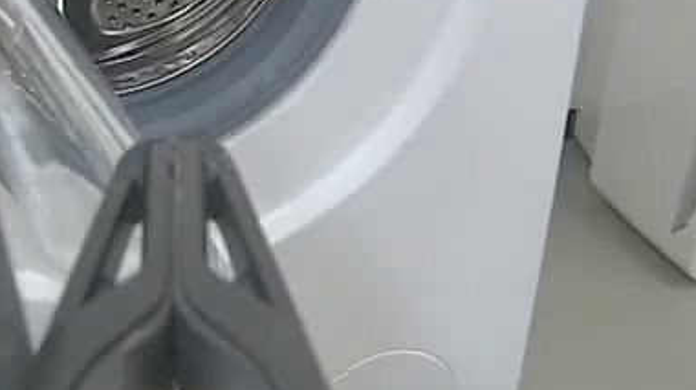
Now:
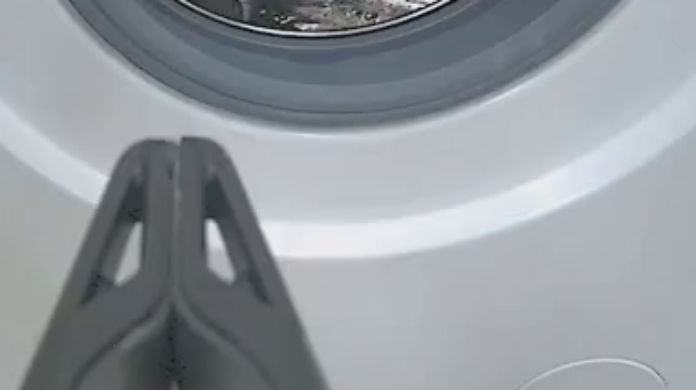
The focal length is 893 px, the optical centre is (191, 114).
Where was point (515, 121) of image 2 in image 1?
[269, 146]
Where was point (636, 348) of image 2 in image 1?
[416, 339]
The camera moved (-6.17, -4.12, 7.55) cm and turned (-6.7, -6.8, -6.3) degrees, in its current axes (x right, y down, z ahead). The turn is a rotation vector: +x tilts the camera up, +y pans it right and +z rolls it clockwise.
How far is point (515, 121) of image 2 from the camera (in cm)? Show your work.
Match in image 1: (269, 146)
Lens distortion: small
Without the rotation = (269, 146) rotated by (6.7, 6.8, 6.3) degrees = (379, 56)
Parallax in x = 379 − 515 = -136 px
Pixels from centre = 379 − 191 = 188 px
Depth = (focal length × move right − pixels from centre × move ahead) / parallax = (893 × (-6.17) − 188 × 7.55) / (-136) = (-5509.81 − 1419.4) / (-136) = -6929.21 / (-136) = 51.0 cm
